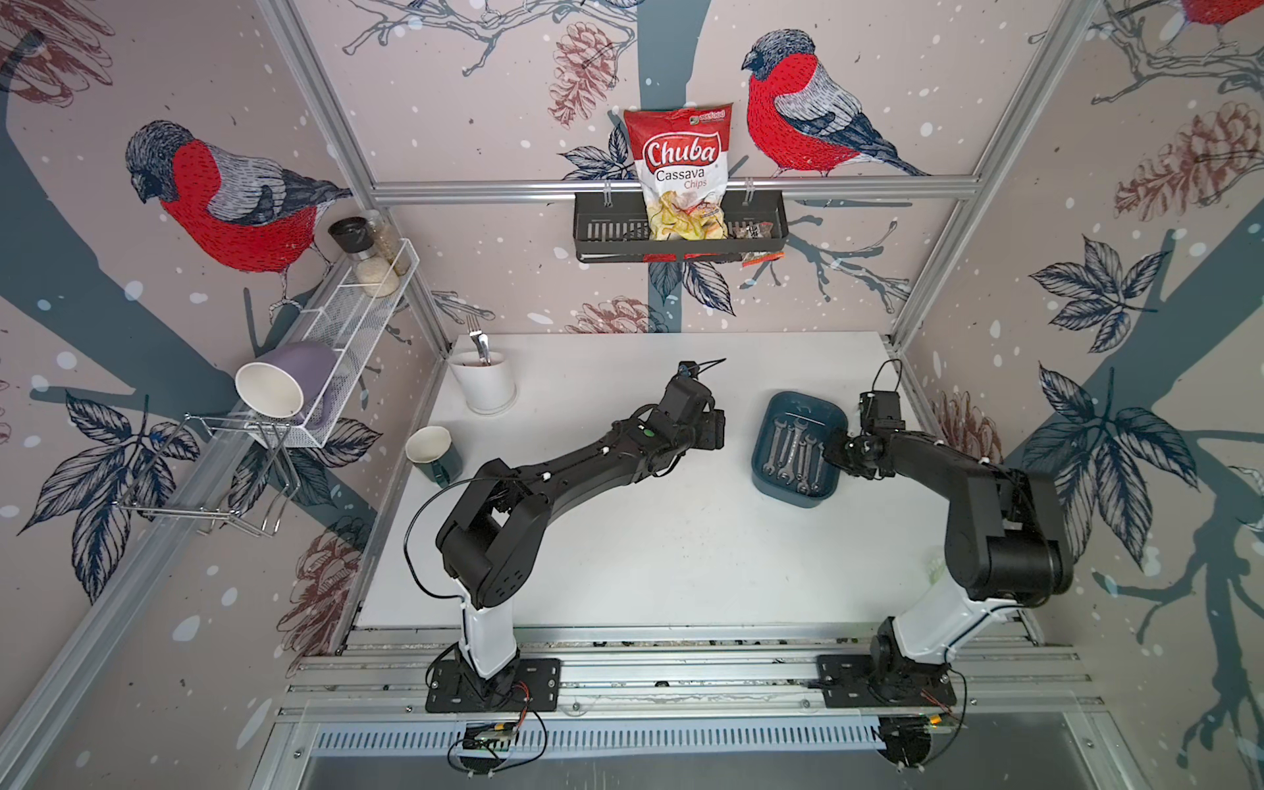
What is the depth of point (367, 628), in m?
0.832
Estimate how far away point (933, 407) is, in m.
1.143
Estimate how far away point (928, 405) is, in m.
1.156
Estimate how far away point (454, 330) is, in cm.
124.6
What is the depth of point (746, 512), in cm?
93.9
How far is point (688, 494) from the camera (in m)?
0.962
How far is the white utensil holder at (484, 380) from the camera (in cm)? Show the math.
Physical size ≈ 14.2 cm
Edges: (475, 350), (492, 411)
Size in the image = √((492 - 475)² + (411 - 350)²) = 63 px
Focal length ≈ 480 px
Distance from the camera = focal length × physical size / size in the image = 480 × 14.2 / 63 = 108.2 cm
